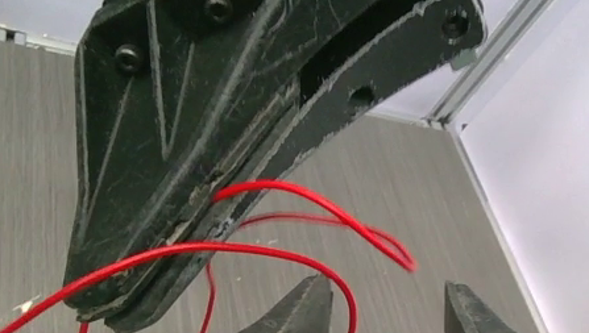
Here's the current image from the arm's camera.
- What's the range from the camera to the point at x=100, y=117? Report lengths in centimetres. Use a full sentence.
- The range from the camera to the point at x=100, y=117 is 15.9 centimetres.
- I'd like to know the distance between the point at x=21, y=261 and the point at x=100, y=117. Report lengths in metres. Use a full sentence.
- The Euclidean distance from the point at x=21, y=261 to the point at x=100, y=117 measures 0.425 metres.
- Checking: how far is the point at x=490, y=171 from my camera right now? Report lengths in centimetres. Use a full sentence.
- From the viewpoint of this photo, the point at x=490, y=171 is 89.9 centimetres away.
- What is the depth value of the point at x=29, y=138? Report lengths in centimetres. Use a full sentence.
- The camera is separated from the point at x=29, y=138 by 61.9 centimetres.
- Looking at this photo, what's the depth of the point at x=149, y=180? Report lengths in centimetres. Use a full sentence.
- The camera is separated from the point at x=149, y=180 by 14.0 centimetres.
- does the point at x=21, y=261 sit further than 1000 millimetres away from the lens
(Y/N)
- N
